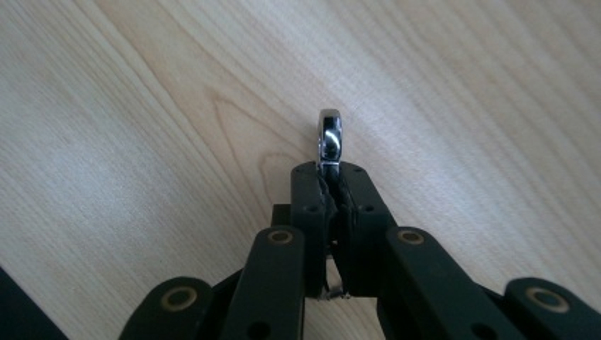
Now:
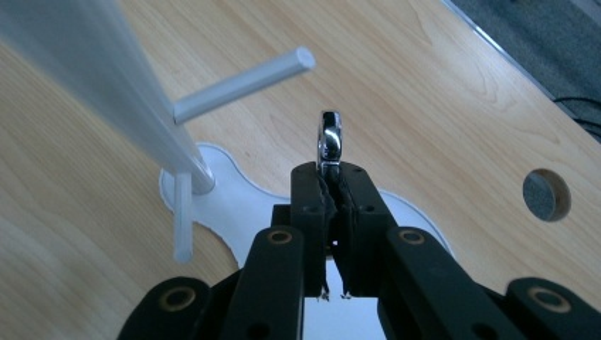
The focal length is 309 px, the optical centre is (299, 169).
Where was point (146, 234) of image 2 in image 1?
out of view
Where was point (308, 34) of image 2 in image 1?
out of view
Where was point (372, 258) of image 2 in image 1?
on the gripper
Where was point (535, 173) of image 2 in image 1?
out of view
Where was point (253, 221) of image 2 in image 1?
out of view
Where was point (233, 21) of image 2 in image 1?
out of view
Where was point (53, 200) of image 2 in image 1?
out of view
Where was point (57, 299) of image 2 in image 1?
out of view
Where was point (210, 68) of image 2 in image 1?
out of view
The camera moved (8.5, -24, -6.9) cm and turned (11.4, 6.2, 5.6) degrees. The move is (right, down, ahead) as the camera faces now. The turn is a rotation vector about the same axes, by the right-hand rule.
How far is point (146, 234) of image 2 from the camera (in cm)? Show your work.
Same point in image 1: out of view, so can't triangulate
Depth by eye ~ 22.5 cm
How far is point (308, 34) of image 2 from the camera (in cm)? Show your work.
Same point in image 1: out of view, so can't triangulate
Depth by eye ~ 27.9 cm
